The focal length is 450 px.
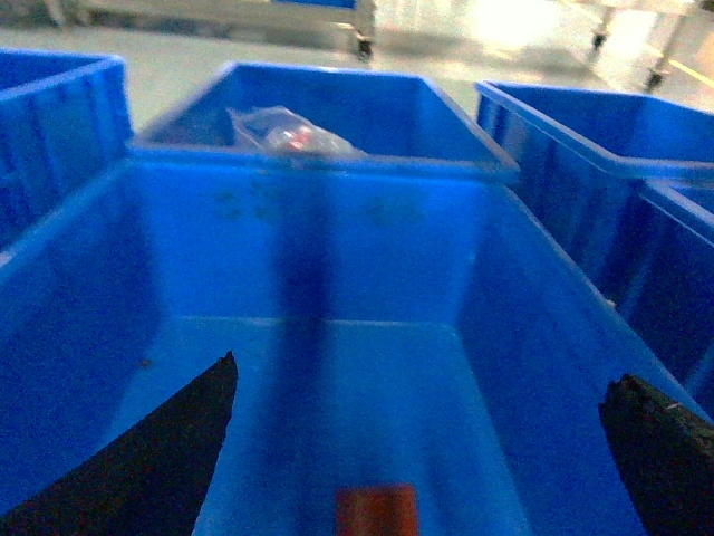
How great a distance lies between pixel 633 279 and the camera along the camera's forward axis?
45.3 centimetres

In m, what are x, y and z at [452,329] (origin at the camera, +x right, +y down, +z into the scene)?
(0.090, 0.055, 0.460)

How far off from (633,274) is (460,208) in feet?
0.669

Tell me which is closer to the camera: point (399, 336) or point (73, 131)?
point (399, 336)

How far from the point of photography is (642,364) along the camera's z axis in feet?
0.695

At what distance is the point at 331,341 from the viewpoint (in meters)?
0.435

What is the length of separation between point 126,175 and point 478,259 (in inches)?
11.99

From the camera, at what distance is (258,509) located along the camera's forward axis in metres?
0.303

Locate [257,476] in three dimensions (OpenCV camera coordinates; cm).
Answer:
(-7.7, 14.4, 32.1)

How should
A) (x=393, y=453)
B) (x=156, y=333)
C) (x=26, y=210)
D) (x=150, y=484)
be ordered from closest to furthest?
(x=150, y=484) → (x=393, y=453) → (x=156, y=333) → (x=26, y=210)

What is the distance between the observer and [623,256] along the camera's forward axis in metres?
0.469

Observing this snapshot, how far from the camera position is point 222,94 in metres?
0.652

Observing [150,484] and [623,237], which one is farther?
[623,237]

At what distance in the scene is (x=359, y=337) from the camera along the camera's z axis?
44.3 centimetres

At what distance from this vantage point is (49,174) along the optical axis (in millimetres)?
554

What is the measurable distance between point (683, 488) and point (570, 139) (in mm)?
507

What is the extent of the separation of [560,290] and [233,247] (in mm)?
272
